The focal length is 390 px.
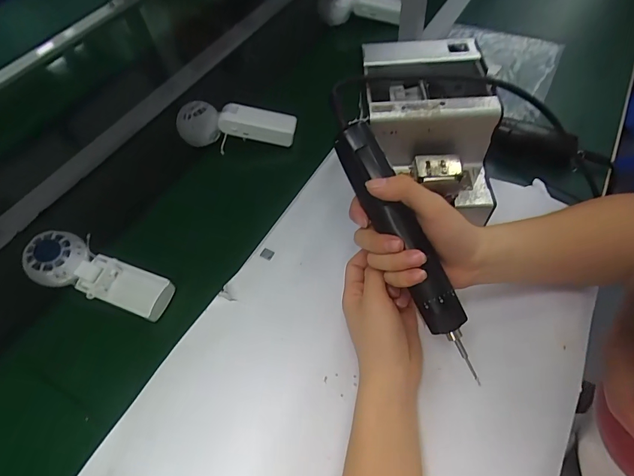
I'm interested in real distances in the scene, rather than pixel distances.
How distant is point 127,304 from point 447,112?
378 millimetres

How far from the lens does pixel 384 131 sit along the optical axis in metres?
0.366

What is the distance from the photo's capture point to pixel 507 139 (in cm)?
49.3

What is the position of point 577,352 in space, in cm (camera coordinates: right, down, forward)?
(25.0, 11.0, 37.4)

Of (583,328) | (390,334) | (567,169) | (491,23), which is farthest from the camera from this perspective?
(491,23)

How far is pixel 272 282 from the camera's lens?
434 mm

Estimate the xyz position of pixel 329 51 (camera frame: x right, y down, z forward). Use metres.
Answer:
(0.027, -0.394, 0.825)

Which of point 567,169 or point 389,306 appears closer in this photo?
point 389,306

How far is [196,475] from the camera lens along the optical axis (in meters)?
0.331

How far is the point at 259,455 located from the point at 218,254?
44.3 cm

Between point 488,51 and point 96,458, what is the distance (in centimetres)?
73.4

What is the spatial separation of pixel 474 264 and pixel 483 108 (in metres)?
0.143

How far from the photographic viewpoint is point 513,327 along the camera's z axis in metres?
0.379

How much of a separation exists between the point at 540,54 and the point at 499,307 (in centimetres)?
44.7

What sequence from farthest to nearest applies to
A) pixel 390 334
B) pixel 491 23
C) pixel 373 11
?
pixel 373 11 > pixel 491 23 > pixel 390 334

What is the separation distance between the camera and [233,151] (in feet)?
1.955

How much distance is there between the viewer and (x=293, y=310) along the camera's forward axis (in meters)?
0.412

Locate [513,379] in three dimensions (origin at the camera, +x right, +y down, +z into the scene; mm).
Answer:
(181, 131, 360)

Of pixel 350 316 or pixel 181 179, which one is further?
pixel 181 179

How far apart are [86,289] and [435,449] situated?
1.316ft

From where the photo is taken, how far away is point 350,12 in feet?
2.433

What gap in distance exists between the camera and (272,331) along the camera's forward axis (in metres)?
0.398

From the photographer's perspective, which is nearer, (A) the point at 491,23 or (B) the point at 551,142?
(B) the point at 551,142
